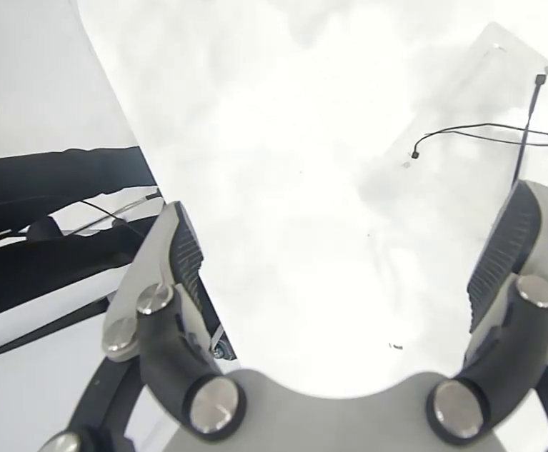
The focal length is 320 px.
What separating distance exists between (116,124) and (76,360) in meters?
1.548

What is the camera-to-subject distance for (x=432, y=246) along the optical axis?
217 millimetres

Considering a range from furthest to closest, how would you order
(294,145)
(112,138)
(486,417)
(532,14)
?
1. (112,138)
2. (294,145)
3. (532,14)
4. (486,417)

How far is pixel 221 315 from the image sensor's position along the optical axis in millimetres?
396

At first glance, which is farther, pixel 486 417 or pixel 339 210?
pixel 339 210

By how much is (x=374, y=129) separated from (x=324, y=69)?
6.0 centimetres

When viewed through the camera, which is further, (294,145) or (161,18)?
(161,18)

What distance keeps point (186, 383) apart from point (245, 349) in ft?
1.088

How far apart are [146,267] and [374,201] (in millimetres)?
177

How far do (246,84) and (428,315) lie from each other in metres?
0.243

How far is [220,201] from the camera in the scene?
339 mm

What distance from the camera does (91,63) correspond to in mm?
1689

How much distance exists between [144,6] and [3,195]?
625mm

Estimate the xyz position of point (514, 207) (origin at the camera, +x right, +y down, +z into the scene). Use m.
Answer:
(0.069, -0.005, 0.079)

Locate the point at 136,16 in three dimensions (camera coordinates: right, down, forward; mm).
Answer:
(-137, -216, 332)

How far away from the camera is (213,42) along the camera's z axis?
0.280 meters

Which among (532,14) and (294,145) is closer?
(532,14)

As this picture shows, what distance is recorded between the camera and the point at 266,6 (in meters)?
0.236

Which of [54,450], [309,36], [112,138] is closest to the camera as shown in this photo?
[54,450]

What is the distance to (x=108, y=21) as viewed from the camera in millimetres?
362

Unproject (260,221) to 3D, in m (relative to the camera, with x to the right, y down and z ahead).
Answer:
(-0.009, -0.006, 0.315)

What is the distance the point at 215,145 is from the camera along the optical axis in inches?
12.59

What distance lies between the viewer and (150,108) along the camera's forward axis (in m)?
0.363
